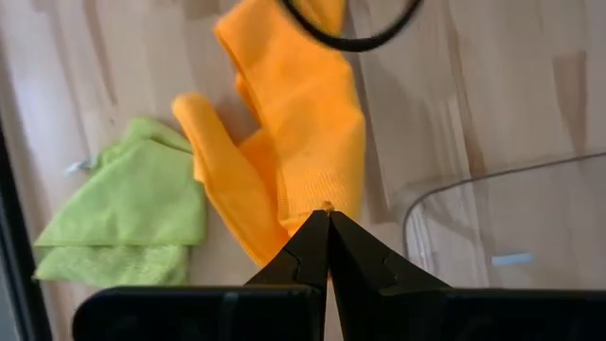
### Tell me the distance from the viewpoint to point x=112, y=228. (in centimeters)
31.0 centimeters

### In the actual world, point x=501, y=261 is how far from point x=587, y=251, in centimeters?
8.2 centimeters

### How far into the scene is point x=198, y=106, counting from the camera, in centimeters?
28.4 centimeters

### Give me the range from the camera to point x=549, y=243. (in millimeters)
304 millimeters

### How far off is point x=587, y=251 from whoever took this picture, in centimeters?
30.1 centimeters

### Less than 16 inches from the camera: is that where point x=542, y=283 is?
yep

